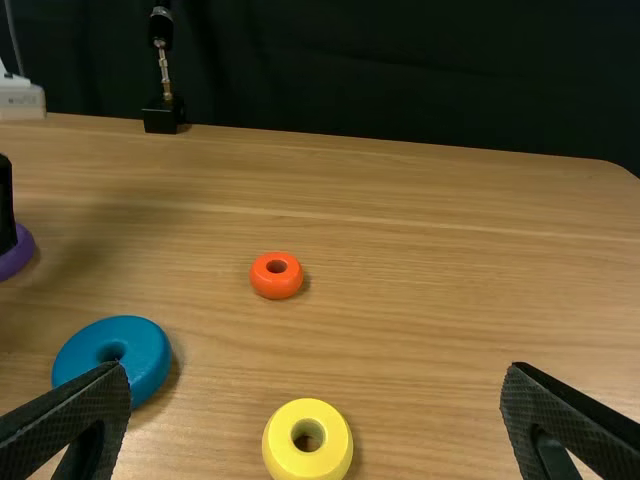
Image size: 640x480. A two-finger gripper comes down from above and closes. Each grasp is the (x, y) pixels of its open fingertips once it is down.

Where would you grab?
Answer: [[237, 281], [314, 282]]

